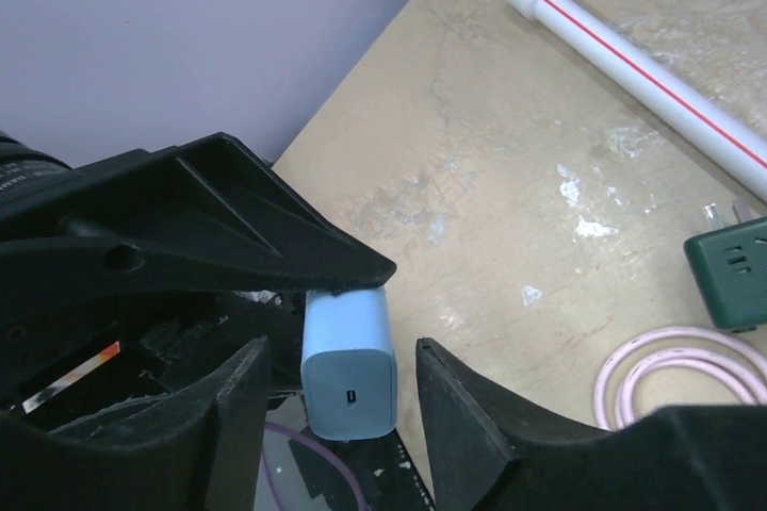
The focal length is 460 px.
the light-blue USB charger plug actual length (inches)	1.8
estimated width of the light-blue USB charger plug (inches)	1.1
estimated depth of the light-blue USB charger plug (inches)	5.2
